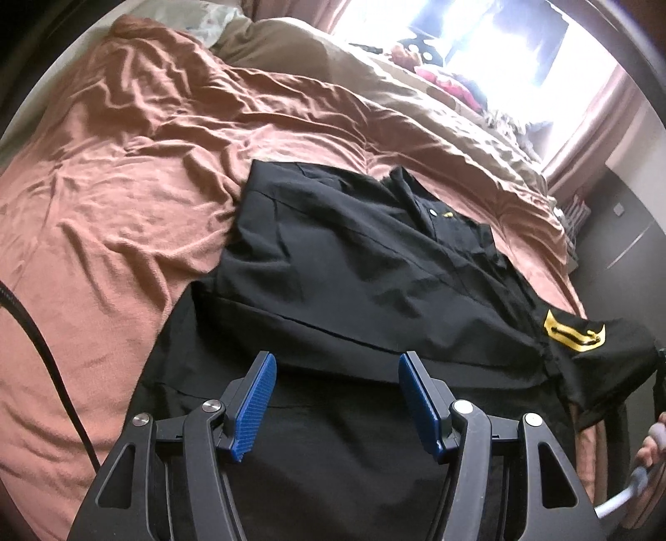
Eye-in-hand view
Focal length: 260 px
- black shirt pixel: (354, 258)
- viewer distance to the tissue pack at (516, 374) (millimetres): Tissue pack not found.
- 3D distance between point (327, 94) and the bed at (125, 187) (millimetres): 493
